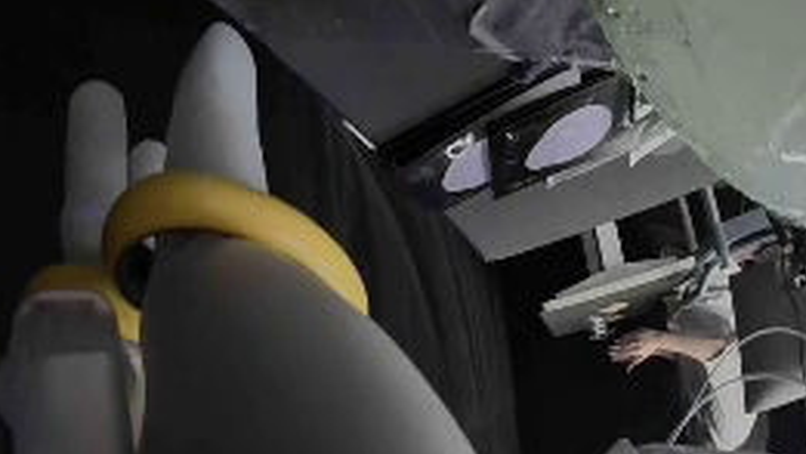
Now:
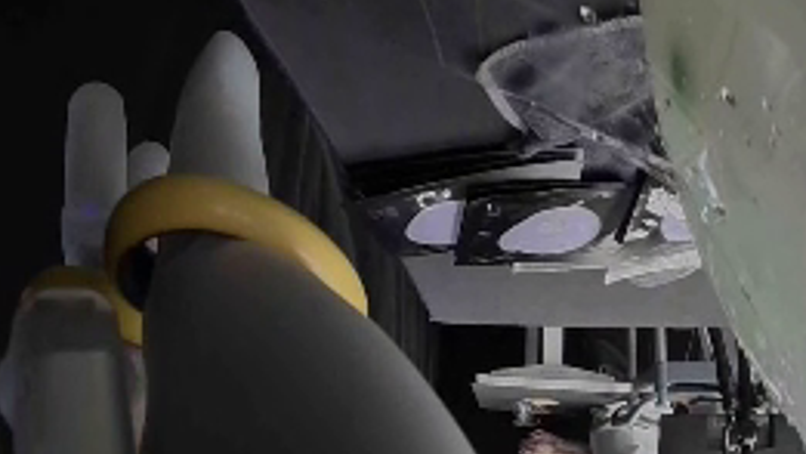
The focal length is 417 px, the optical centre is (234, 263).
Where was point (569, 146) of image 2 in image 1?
[564, 57]
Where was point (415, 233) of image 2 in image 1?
[451, 183]
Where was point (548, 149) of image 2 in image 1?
[546, 68]
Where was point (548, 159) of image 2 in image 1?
[548, 75]
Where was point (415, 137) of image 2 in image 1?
[431, 102]
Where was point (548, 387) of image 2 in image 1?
[615, 291]
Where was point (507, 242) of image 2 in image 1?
[534, 161]
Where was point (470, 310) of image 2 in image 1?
[521, 237]
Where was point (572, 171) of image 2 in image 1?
[572, 78]
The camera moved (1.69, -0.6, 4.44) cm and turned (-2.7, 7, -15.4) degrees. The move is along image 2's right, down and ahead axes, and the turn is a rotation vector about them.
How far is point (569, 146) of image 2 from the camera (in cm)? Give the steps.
Match in image 1: (564, 57)
Lens distortion: too large to triangulate
Depth ~ 21.0 cm
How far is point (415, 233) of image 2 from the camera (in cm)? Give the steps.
Match in image 1: (451, 183)
Lens distortion: too large to triangulate
Depth ~ 35.8 cm
